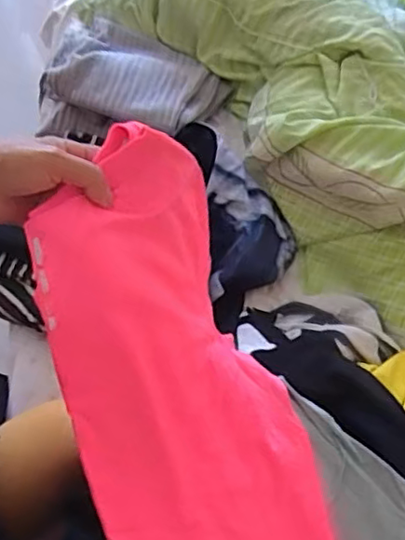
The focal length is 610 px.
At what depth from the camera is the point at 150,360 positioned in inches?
18.79

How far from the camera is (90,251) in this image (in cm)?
43.7

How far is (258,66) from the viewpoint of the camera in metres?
0.939

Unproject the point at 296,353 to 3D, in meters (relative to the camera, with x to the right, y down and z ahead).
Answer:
(0.109, 0.098, 0.705)

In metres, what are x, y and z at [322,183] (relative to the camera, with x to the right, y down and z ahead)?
(0.157, -0.110, 0.808)

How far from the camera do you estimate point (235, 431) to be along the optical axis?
0.523m

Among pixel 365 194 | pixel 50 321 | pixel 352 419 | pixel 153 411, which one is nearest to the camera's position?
pixel 50 321

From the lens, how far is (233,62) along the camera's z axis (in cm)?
95.8

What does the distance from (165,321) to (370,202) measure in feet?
1.317

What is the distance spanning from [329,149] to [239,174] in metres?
0.124

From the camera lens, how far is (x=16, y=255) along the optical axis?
79.9cm

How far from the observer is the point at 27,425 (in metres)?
0.665

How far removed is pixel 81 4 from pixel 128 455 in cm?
84.5

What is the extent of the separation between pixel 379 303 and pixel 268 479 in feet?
1.135

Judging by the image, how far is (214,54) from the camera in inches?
38.12

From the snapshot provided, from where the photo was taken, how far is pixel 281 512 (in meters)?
0.526

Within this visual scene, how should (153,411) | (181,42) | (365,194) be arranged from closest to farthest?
(153,411) → (365,194) → (181,42)

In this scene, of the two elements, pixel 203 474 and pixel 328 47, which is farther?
pixel 328 47

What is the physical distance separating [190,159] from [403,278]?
40.5 centimetres

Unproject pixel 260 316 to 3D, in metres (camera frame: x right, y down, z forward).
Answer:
(0.075, 0.060, 0.786)

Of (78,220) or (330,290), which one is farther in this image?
(330,290)

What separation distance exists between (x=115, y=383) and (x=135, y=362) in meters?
0.022

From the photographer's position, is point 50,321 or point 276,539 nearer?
point 50,321
